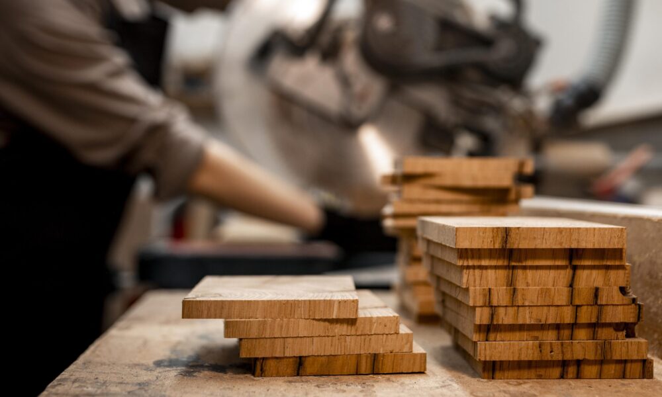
The depth at the cut wood block at (519, 232) is 441 mm.
